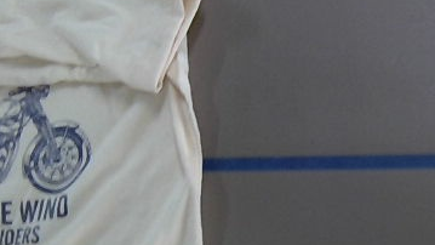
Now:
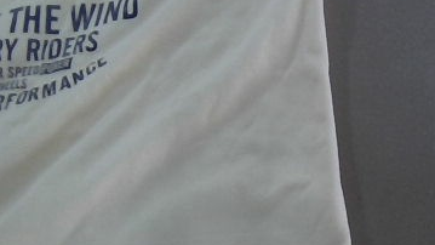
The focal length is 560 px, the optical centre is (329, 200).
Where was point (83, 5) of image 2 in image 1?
[28, 202]
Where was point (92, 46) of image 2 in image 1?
[35, 239]
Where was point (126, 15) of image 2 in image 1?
[59, 214]
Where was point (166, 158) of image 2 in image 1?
out of view
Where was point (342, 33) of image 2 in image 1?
[216, 233]
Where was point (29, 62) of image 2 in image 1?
out of view
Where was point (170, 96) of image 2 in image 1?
out of view
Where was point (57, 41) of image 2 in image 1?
[11, 231]
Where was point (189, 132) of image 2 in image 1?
out of view
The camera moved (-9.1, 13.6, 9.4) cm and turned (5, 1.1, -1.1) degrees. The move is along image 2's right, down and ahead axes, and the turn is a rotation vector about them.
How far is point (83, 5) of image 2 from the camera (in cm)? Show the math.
Match in image 1: (28, 202)
Lens distortion: small
With the camera's turn undone = (28, 202) rotated by (-5, -1.1, 1.1) degrees = (12, 245)
Shift in y = 245 − 5 = 240 px
Pixels from centre = 245 − 200 = 45 px
Depth = (focal length × move down − pixels from centre × move ahead) ÷ shift = (560 × 13.6 − 45 × 9.4) ÷ 240 = (7616 − 423) ÷ 240 = 7193 ÷ 240 = 30.0 cm
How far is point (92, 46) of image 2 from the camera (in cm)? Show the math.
Match in image 1: (35, 239)
Lens distortion: small
With the camera's turn undone = (35, 239) rotated by (-5, -1.1, 1.1) degrees = (17, 283)
Shift in y = 283 − 46 = 237 px
Pixels from centre = 283 − 200 = 83 px
Depth = (focal length × move down − pixels from centre × move ahead) ÷ shift = (560 × 13.6 − 83 × 9.4) ÷ 237 = (7616 − 780.2) ÷ 237 = 6835.8 ÷ 237 = 28.8 cm
